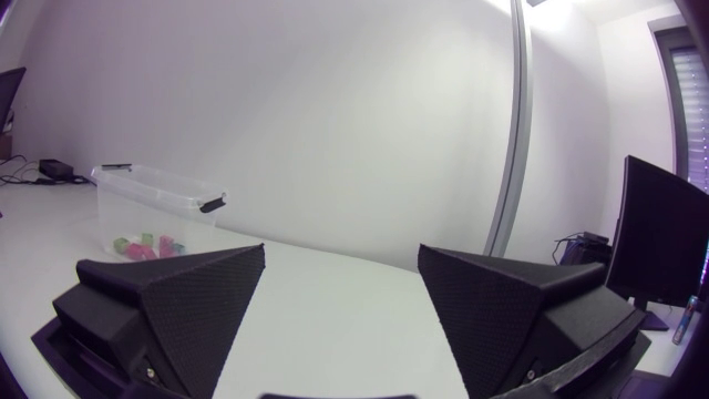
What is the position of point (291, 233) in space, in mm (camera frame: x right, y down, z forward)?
(-171, 152, 801)

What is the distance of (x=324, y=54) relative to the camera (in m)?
0.749

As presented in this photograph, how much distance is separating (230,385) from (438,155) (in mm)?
850

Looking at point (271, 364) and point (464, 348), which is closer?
point (464, 348)

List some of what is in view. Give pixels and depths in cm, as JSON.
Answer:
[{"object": "container", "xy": [155, 200], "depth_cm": 32.6}]

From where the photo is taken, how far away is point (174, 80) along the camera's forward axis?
69.0 centimetres

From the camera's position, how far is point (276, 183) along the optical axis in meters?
0.778

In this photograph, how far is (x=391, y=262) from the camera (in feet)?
2.804

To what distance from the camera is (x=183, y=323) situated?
0.046 metres

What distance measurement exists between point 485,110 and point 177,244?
104.1 centimetres

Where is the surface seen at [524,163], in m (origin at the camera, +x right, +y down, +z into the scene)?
(0.527, -0.068, 0.600)

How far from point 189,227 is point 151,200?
8.4 cm

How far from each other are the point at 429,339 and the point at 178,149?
2.951ft

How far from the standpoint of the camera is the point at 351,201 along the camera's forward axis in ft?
2.669

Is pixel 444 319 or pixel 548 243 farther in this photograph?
pixel 548 243

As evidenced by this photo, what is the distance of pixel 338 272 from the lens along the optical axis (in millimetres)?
654

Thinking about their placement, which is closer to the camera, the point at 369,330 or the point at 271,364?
the point at 271,364

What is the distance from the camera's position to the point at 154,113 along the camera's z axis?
2.273ft
